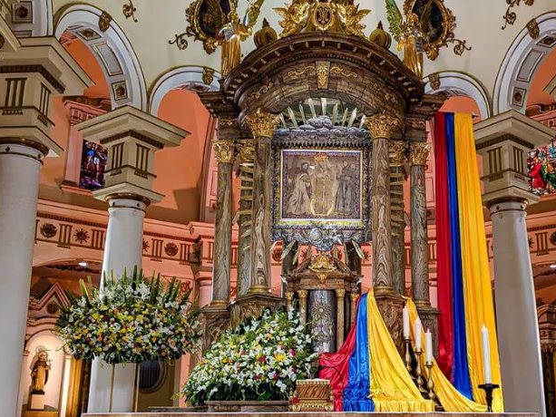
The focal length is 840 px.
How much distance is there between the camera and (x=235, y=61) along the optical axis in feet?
38.2

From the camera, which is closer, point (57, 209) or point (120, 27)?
point (120, 27)

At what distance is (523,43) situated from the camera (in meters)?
13.3

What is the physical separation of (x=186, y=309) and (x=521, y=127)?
6.34 meters

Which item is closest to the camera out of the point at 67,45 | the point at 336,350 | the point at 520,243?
the point at 336,350

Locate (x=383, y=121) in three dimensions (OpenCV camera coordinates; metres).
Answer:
(1.33, -1.11, 10.57)

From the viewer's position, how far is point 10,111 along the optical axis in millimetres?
11381

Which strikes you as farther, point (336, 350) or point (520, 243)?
point (520, 243)

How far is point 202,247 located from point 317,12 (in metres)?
8.87

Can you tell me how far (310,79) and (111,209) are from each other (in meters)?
4.45

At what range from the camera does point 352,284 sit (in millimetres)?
10306

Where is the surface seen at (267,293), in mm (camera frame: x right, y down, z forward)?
(-129, 1018, 10108)

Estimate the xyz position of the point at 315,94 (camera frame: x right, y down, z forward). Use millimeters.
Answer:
(468, -1431, 10547)

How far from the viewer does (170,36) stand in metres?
13.7

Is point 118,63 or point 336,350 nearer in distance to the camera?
point 336,350

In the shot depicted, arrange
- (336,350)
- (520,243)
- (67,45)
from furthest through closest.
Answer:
(67,45) → (520,243) → (336,350)

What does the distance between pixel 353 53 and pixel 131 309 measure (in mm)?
4118

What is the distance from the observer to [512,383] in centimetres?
1258

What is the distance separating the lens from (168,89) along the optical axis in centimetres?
1377

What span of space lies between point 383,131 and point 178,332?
354 centimetres

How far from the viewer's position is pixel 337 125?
1132 centimetres

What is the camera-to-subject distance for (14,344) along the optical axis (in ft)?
34.8

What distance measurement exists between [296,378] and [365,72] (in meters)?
4.01
